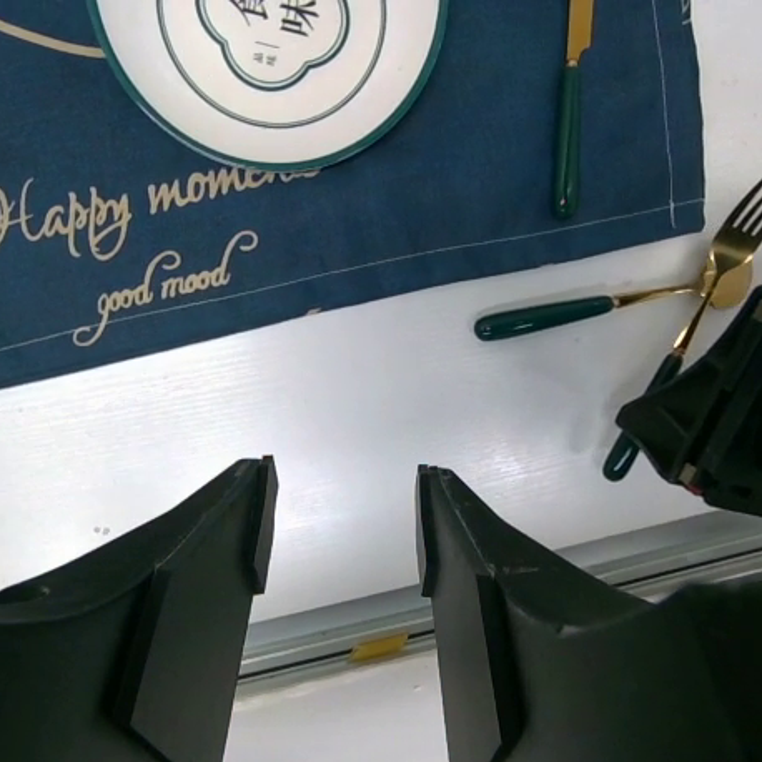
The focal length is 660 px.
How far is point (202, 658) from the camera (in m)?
0.101
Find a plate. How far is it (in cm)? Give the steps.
Position in the image: (143, 40)
Endpoints: (127, 86), (421, 86)
Span in pixels = 421 − 127 = 294 px
Real span ≈ 15.1 cm
Depth = focal length × real span / span in pixels = 660 × 15.1 / 294 = 33.9 cm
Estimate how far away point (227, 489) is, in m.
0.126
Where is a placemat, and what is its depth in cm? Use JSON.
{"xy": [385, 218], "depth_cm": 37.0}
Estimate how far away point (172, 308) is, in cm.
36.5
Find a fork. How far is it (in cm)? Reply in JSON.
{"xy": [742, 242], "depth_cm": 39.9}
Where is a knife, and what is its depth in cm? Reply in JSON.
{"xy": [568, 117], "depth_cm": 36.6}
